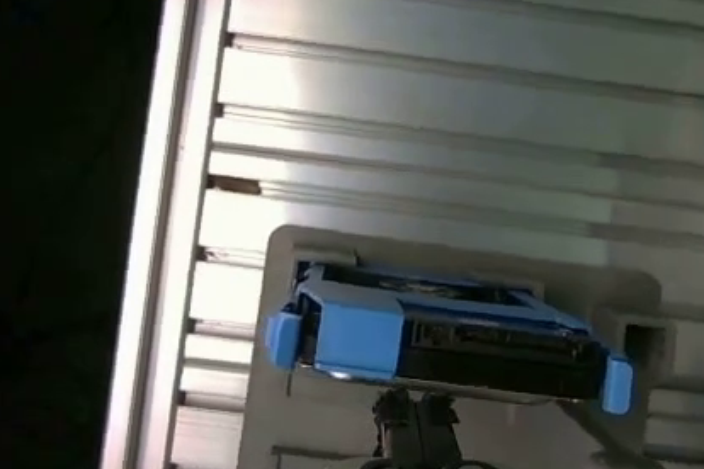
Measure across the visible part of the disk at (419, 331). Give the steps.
True size ≈ 11.1 cm
Opposite edges: (279, 311), (630, 362)
Size in pixels = √((630 − 279)² + (362 − 311)²) = 355 px
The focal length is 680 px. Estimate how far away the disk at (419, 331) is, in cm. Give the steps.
Distance = focal length × true size ÷ size in pixels = 680 × 11.1 ÷ 355 = 21.3 cm
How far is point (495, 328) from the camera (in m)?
0.222
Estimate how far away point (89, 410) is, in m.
1.174
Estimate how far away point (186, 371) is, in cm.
36.6
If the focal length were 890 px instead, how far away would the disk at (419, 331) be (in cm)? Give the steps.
Distance = focal length × true size ÷ size in pixels = 890 × 11.1 ÷ 355 = 27.8 cm
